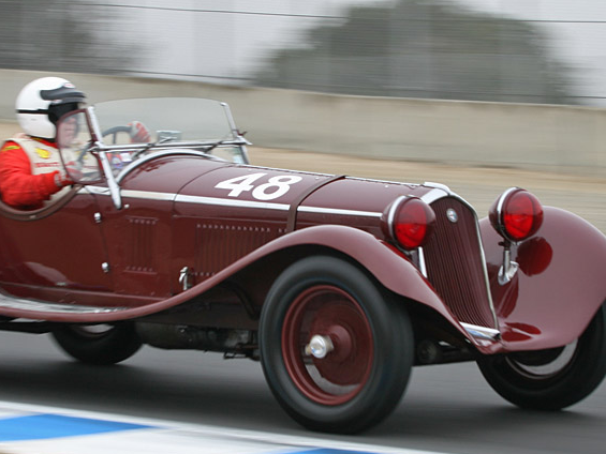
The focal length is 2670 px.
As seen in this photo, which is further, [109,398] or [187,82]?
[187,82]

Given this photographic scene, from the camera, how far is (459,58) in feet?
128

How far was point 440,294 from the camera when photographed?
11132 millimetres

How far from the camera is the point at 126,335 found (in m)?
13.7

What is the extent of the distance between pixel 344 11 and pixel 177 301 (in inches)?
1150

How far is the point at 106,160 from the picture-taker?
1229 centimetres

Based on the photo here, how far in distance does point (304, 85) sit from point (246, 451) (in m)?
31.4

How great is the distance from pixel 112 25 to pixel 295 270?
33.7 meters

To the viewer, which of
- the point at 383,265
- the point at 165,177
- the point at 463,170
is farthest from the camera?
the point at 463,170

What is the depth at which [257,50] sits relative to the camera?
41726mm

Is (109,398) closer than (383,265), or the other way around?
(383,265)

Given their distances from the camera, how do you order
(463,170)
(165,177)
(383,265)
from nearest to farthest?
(383,265) < (165,177) < (463,170)

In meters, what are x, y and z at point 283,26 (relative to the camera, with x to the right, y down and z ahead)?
(-0.30, -3.09, 40.98)

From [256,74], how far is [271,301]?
31.3 metres

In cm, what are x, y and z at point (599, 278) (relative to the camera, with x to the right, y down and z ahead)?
(131, 23, 1184)

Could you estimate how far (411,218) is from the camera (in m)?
10.7

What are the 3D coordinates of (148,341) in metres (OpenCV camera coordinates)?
(-0.70, 0.52, 12.16)

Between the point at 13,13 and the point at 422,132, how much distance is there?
10066 millimetres

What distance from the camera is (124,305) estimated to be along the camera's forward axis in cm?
1201

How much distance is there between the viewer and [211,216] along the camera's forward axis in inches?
456

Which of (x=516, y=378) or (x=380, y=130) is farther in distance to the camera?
(x=380, y=130)

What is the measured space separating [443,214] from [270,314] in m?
1.06

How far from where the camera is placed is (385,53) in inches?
1575
